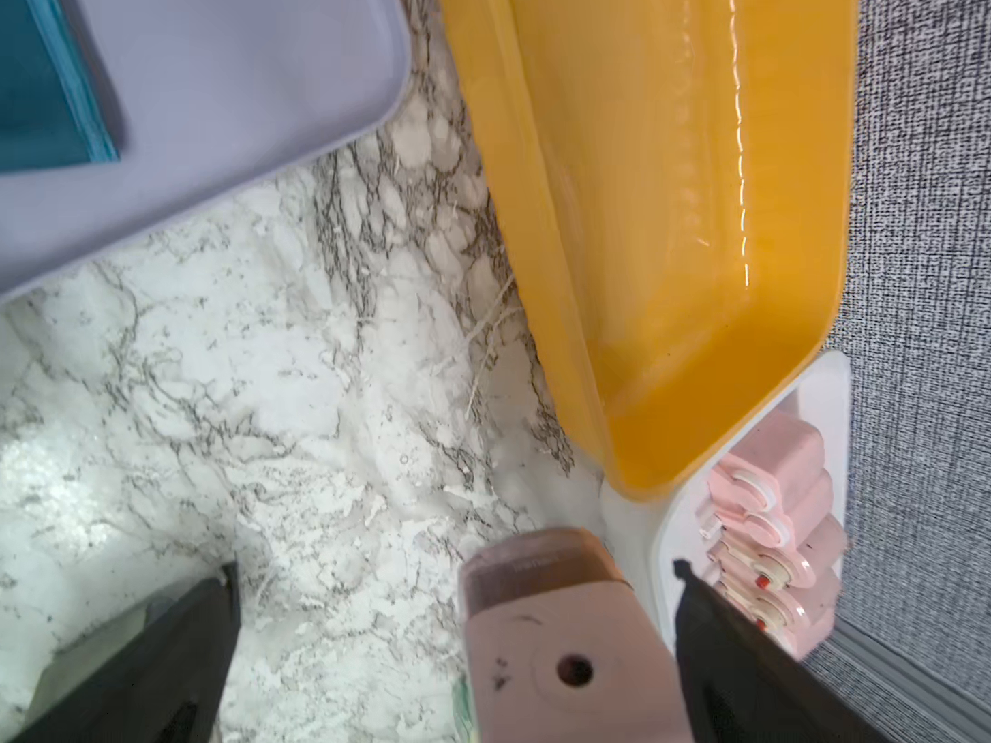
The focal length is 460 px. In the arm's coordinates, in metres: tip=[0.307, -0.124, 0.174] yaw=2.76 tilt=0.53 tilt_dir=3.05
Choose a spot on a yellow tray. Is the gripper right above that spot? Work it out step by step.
Yellow tray: pixel (653, 51)
Spot straight below the gripper: (285, 352)
Offset right in the picture ≈ 0.241 m
Offset up in the picture ≈ 0.148 m
Picture right, in the arm's axes = (cos(yaw), sin(yaw)) = (cos(2.76), sin(2.76)) = (-0.928, 0.372)
Picture up, in the arm's axes = (-sin(yaw), cos(yaw)) = (-0.372, -0.928)
Move = offset right × picture right + offset up × picture up = 0.241 × (-0.928, 0.372) + 0.148 × (-0.372, -0.928) = (-0.279, -0.048) m
Goal = tip + move = (0.307, -0.124) + (-0.279, -0.048) = (0.028, -0.172) m
Distance to move = √((-0.279)² + (-0.048)²) = 0.283 m
Lined up (within 0.02 m)? 0.283 ≥ 0.02, so no
